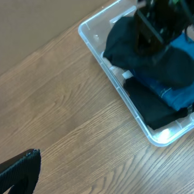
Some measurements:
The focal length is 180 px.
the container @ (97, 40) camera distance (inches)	21
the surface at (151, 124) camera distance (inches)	16
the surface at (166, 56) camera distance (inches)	12
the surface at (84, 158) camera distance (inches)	19
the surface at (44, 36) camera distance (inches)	27
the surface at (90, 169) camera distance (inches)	19
